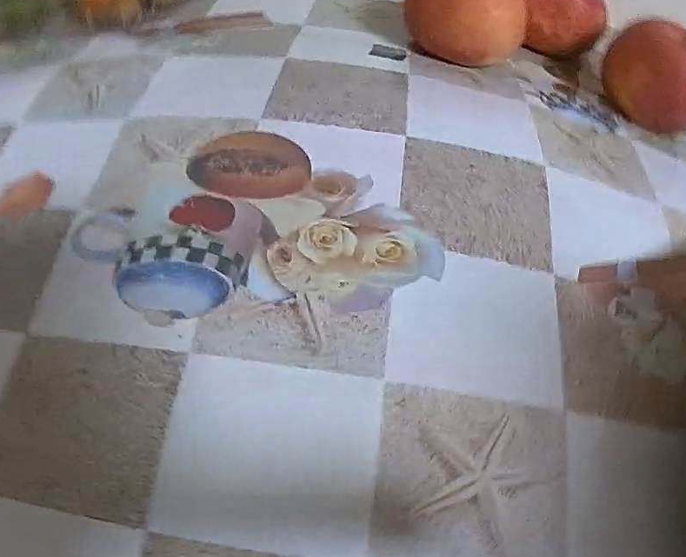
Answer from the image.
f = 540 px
Question: What's the distance from my viewpoint to the bare desk at (265, 439), in centimetres? Leave out the unit.
Answer: 15.4

Question: Would the point at (514, 301) be more than 11 cm from the camera in this shot?
Answer: yes

Question: I wonder if the point at (89, 47) is further away from the camera than the point at (429, 169).
Answer: yes

Question: Estimate the distance between the camera and the point at (148, 248). [centimetres] Leave out the unit.
Answer: 19.4

Question: delta depth the point at (465, 211) vs the point at (404, 442), in centimetres? Leave out the unit.
Answer: 6.1

